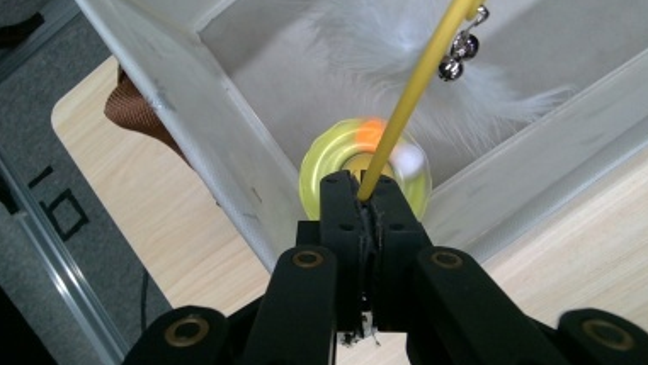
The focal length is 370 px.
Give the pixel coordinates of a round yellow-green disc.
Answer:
[312,175]

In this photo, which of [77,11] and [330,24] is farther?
[77,11]

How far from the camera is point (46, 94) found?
1070 mm

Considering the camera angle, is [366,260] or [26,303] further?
[26,303]

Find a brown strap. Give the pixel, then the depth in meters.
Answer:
[136,107], 0.188 meters

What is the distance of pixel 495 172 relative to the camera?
277 mm

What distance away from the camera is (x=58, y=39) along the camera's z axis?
1.060 m

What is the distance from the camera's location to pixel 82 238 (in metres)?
1.073

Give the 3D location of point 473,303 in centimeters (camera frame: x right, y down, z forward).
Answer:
(2.5, 2.0, 6.1)

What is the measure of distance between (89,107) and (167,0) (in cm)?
16.4

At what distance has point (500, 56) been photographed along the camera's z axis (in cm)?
33.0

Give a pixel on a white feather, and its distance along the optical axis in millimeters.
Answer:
[405,51], 340 millimeters

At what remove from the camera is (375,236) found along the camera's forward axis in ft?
0.303

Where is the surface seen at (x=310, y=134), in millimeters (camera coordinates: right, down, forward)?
(-13, -46, 355)

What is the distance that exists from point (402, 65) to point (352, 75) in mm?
46

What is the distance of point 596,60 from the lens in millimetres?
318

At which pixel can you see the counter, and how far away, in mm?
[159,226], 382 mm

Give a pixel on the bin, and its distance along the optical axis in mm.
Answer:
(174, 107), 181 mm

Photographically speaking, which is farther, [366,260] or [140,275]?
[140,275]

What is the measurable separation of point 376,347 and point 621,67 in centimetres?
33.3

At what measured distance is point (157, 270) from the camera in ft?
1.261

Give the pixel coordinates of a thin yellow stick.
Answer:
(419, 85)

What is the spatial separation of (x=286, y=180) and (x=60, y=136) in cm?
26.0
